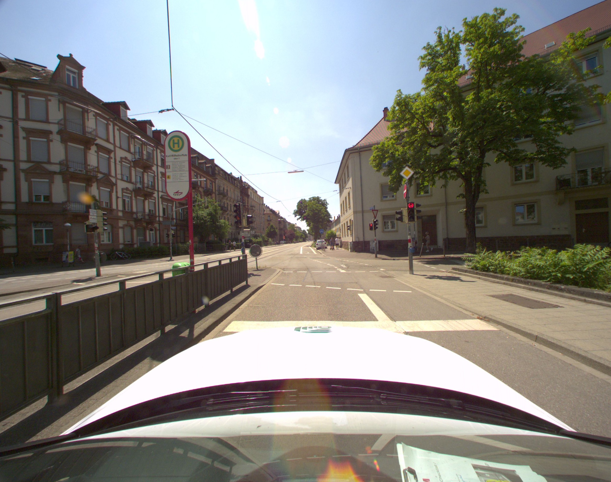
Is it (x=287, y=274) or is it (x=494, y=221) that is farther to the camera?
(x=494, y=221)

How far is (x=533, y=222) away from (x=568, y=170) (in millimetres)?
3801

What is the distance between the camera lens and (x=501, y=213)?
1768cm

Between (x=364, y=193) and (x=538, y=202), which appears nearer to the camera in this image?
(x=538, y=202)

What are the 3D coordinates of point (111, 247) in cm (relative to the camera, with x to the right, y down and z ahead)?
(-2135, 84, 2457)

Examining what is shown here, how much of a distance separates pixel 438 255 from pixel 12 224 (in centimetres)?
3503

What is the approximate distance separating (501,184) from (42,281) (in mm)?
28690

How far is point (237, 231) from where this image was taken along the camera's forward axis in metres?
63.4

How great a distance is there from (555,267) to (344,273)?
21.3ft

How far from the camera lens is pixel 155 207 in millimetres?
31973

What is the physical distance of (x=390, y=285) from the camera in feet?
24.8

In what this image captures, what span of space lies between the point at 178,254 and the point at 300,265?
75.9 feet

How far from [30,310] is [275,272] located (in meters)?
7.34

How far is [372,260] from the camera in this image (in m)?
16.6

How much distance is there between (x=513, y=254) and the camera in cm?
691

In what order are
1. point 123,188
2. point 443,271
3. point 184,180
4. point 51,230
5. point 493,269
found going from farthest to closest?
point 123,188
point 51,230
point 443,271
point 493,269
point 184,180

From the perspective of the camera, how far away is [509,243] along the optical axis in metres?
17.4

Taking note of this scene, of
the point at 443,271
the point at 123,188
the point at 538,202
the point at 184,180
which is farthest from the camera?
the point at 123,188

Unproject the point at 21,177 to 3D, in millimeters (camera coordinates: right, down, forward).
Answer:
(-25021, -5363, 19826)

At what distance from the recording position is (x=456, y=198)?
760 inches

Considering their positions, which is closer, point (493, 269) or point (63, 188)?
point (493, 269)

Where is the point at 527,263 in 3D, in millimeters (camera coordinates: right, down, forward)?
(6283, 678, 6602)

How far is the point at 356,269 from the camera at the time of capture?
11906 millimetres
